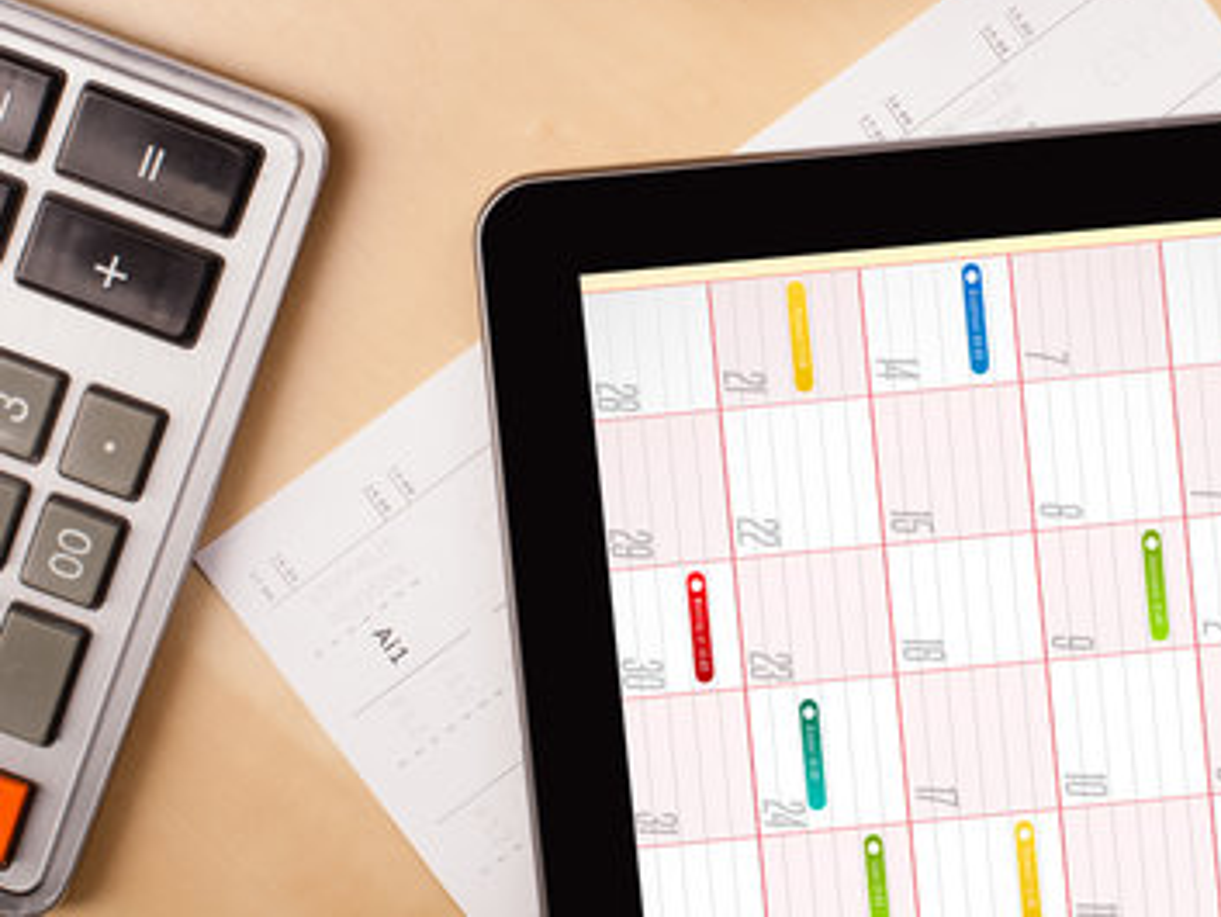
the equals key at pixel (160, 160) actual length: 0.021 metres
the calculator button at pixel (119, 271) length estimate: 0.021 metres
